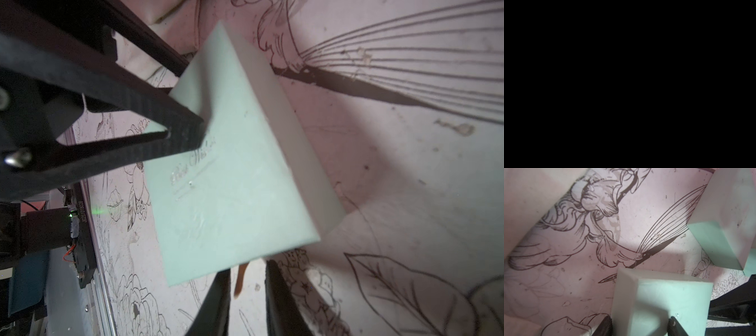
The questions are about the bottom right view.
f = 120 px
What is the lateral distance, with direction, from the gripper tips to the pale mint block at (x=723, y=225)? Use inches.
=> 3.4 right
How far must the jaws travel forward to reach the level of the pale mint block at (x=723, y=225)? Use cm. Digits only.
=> 5.9
